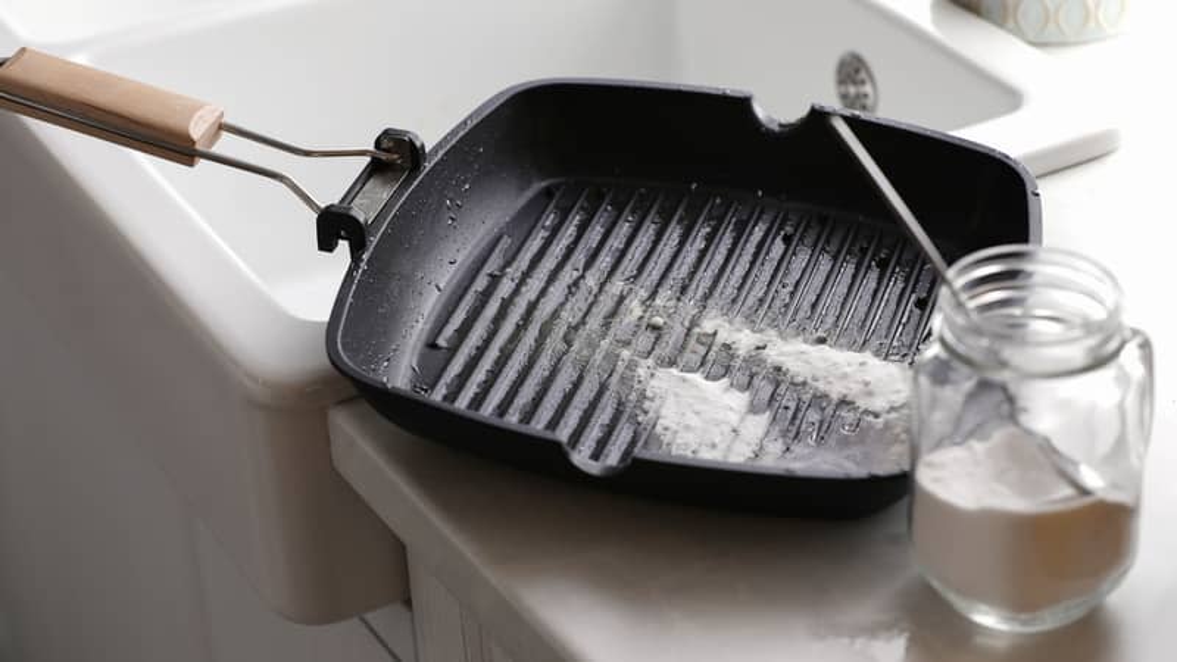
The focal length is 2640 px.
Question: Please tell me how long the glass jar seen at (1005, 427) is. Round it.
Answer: 13 centimetres

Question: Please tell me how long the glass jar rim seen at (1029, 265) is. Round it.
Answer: 6 centimetres

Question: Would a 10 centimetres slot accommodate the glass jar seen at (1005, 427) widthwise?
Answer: yes

